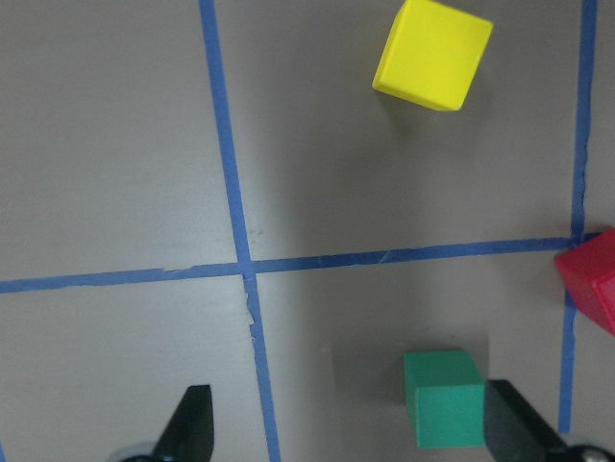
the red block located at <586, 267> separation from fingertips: 221 mm.
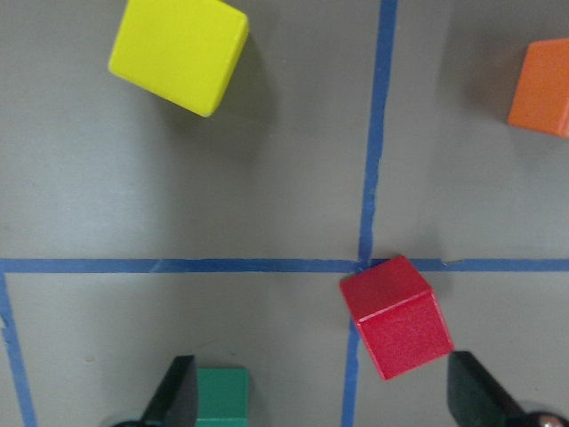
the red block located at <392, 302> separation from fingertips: 95 mm.
